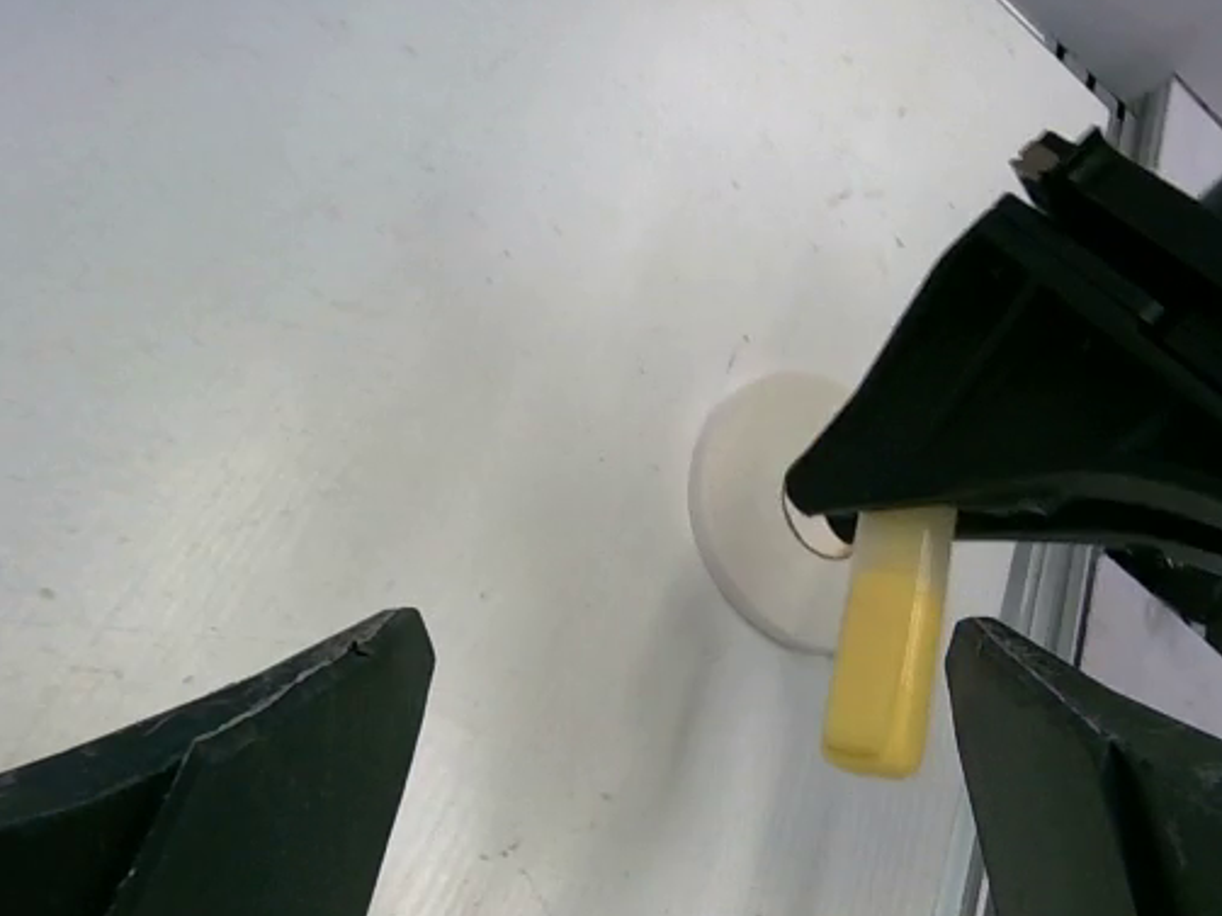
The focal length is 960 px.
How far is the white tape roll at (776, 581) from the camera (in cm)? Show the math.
True size ~ 10.1 cm
Opposite edges: (766, 378), (770, 638)
Apparent size = sqrt((770 - 766)**2 + (638 - 378)**2) = 260 px
Depth = focal length * true size / apparent size = 960 * 10.1 / 260 = 37.3 cm
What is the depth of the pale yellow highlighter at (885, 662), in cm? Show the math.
True size ~ 6.1 cm
Opposite edges: (868, 775), (910, 511)
Apparent size = sqrt((910 - 868)**2 + (775 - 511)**2) = 267 px
Depth = focal length * true size / apparent size = 960 * 6.1 / 267 = 21.9 cm
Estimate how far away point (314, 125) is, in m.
0.308
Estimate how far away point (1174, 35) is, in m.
0.623
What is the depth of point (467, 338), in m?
0.314
